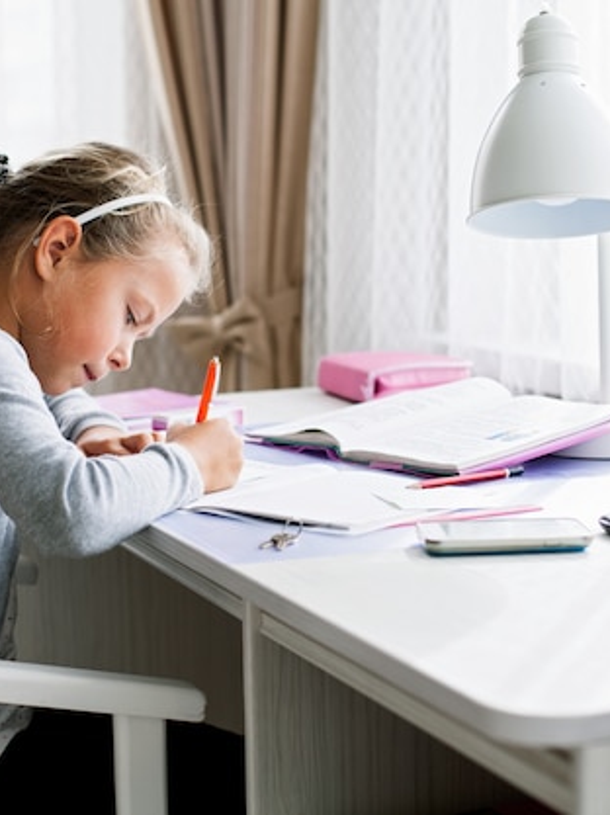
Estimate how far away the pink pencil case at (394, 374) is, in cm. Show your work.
Edges: (316, 374), (470, 374)
Real span parallel to the image plane ~ 20.0 cm
Span in pixels = 470 - 316 = 154 px
Focal length ~ 1450 px
Depth = focal length * real span / span in pixels = 1450 * 20.0 / 154 = 188.3 cm
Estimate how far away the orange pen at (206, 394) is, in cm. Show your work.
Edges: (216, 356), (202, 422)
Real span parallel to the image plane ~ 7.0 cm
Span in pixels = sqrt((216 - 202)**2 + (422 - 356)**2) = 67 px
Depth = focal length * real span / span in pixels = 1450 * 7.0 / 67 = 151.5 cm
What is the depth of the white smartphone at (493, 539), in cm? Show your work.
Edges: (420, 539), (592, 533)
Real span parallel to the image plane ~ 12.8 cm
Span in pixels = sqrt((592 - 420)**2 + (539 - 533)**2) = 172 px
Depth = focal length * real span / span in pixels = 1450 * 12.8 / 172 = 107.9 cm
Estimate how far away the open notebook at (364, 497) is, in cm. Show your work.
Edges: (190, 505), (538, 508)
Real span parallel to the image plane ~ 30.5 cm
Span in pixels = sqrt((538 - 190)**2 + (508 - 505)**2) = 348 px
Depth = focal length * real span / span in pixels = 1450 * 30.5 / 348 = 127.1 cm
